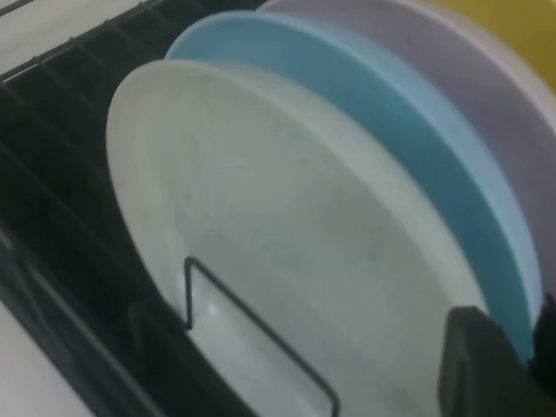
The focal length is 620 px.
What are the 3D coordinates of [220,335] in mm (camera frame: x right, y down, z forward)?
(-27, 58, 284)

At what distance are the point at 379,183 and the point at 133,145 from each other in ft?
0.37

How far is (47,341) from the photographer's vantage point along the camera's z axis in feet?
1.06

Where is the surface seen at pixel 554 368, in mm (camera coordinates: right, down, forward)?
(48, 28, 110)

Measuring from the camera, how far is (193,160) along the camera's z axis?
9.03 inches

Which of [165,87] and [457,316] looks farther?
[165,87]

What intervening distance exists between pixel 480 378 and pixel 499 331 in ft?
0.05

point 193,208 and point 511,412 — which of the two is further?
point 193,208

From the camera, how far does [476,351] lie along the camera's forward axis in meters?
0.10

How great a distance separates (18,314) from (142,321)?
0.08m

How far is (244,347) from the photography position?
11.05 inches

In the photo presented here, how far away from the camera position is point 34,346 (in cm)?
33.8

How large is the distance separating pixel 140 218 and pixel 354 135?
0.418 feet

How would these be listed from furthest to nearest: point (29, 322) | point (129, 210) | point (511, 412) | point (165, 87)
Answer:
point (29, 322) > point (129, 210) > point (165, 87) > point (511, 412)

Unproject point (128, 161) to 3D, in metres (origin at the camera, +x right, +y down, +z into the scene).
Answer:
(-0.059, -0.019, 0.250)

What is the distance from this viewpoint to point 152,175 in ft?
0.82

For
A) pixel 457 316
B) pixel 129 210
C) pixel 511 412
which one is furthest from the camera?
pixel 129 210

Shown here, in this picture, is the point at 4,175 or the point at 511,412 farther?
the point at 4,175

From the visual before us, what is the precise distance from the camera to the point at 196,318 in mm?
287

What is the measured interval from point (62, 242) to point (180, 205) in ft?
0.43

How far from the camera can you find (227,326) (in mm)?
282

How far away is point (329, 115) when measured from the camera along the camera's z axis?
0.17 metres

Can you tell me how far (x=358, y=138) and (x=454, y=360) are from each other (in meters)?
0.08
